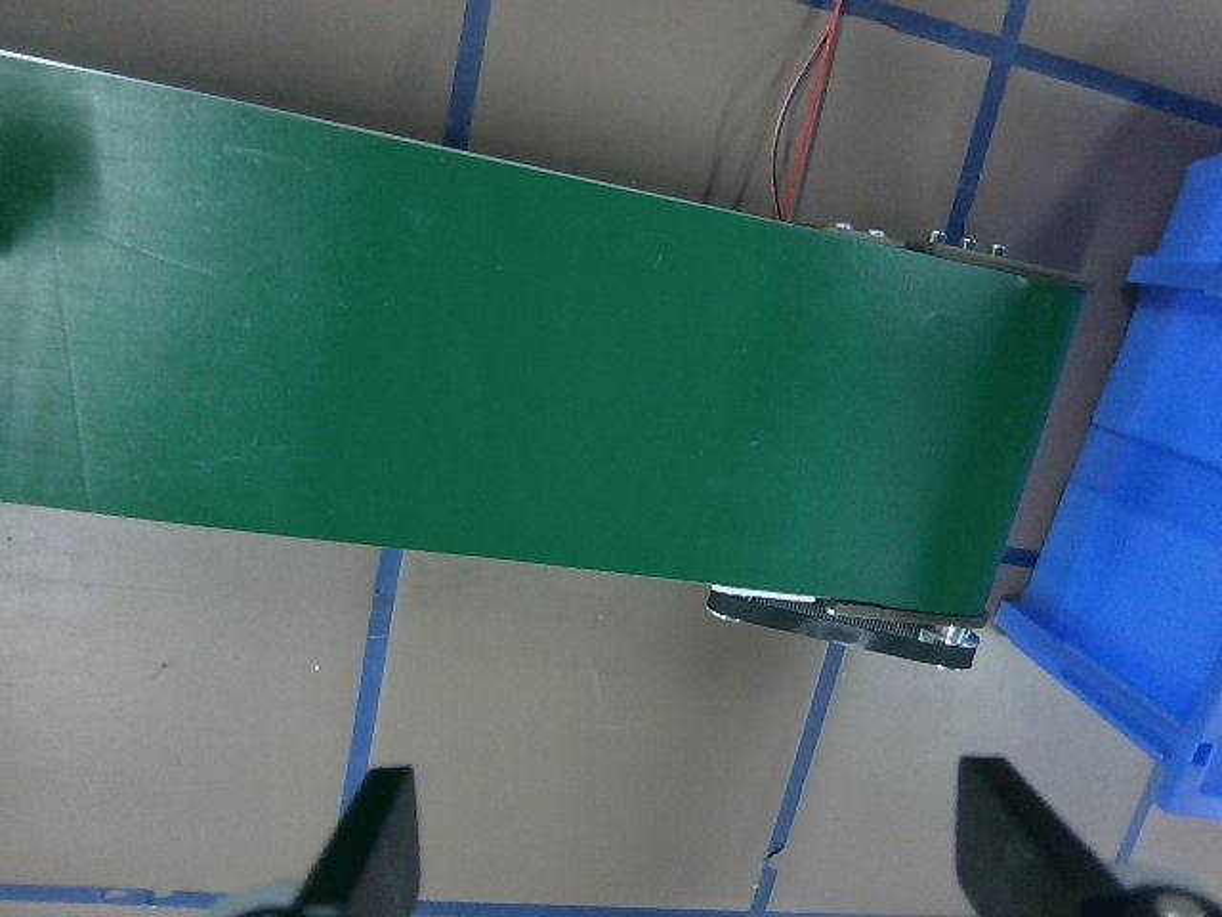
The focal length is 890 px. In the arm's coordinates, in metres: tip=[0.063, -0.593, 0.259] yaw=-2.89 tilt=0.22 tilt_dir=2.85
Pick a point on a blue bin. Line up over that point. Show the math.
Blue bin: pixel (1117, 612)
Spot straight below the gripper: (553, 500)
Offset right in the picture ≈ 0.268 m
Offset up in the picture ≈ -0.077 m
Picture right, in the arm's axes = (cos(yaw), sin(yaw)) = (cos(-2.89), sin(-2.89)) = (-0.969, -0.249)
Picture up, in the arm's axes = (-sin(yaw), cos(yaw)) = (0.249, -0.969)
Move = offset right · picture right + offset up · picture up = 0.268 · (-0.969, -0.249) + (-0.077) · (0.249, -0.969) = (-0.279, 0.008) m
Goal = tip + move = (0.063, -0.593) + (-0.279, 0.008) = (-0.216, -0.585) m
Length of the move = √((-0.279)² + 0.008²) = 0.279 m
Lined up already (within 0.02 m)? 0.279 ≥ 0.02, so no
